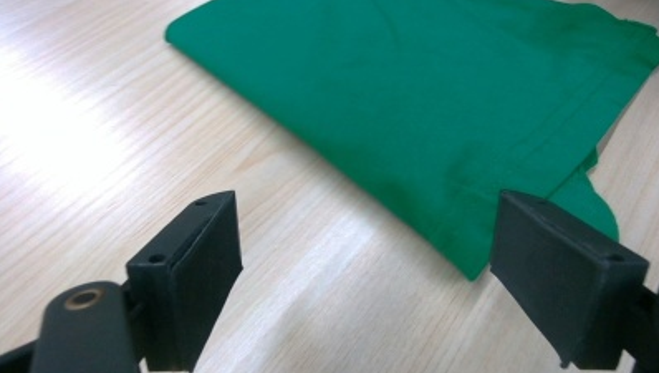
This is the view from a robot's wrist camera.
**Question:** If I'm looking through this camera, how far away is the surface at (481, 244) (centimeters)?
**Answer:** Approximately 13.9cm.

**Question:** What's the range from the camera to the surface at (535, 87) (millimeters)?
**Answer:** Approximately 180mm.

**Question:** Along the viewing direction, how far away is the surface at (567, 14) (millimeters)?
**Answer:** Approximately 206mm.

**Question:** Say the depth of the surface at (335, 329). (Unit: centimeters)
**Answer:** Approximately 12.9cm.

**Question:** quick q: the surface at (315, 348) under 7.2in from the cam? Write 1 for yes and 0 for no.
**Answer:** 1

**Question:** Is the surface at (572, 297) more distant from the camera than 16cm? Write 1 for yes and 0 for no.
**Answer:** 0

